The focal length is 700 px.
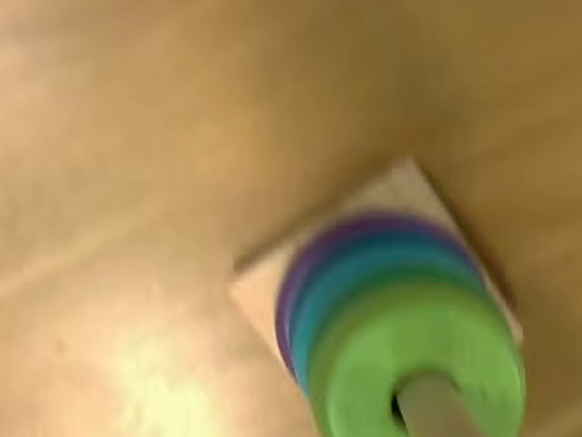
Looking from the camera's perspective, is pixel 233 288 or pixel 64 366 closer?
pixel 233 288

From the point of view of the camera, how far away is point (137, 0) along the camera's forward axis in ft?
0.88

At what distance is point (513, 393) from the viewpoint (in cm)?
16.3

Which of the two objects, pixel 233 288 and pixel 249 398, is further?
pixel 249 398

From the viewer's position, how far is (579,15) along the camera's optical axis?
26.9 cm

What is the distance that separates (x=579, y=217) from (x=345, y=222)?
0.10 meters

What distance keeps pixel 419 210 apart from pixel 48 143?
14.1cm

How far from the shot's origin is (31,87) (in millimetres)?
271

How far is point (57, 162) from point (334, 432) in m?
0.16

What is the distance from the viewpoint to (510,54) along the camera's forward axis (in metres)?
0.27

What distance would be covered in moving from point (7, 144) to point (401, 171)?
0.484 feet

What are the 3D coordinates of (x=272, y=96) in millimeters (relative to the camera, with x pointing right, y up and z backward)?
(-6, 46, -272)

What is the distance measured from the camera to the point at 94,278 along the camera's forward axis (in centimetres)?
27.9

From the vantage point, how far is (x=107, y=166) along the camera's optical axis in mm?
274

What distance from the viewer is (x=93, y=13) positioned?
0.882 ft

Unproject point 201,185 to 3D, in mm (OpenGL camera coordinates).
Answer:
(-34, 12, -275)

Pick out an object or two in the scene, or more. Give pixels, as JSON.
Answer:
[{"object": "green ring", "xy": [361, 349]}]
